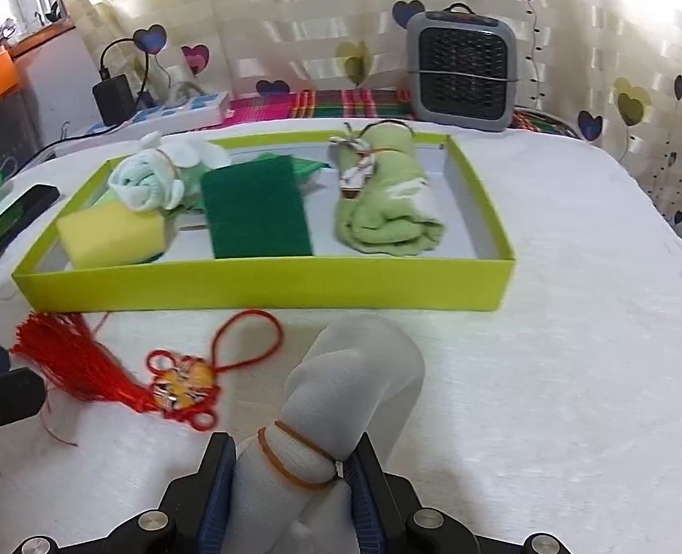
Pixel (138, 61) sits 45.0 cm from the camera.
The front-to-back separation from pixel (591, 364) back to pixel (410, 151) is 6.9 cm.
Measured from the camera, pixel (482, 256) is 21.2 cm away.
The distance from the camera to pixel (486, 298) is 18.5 cm.
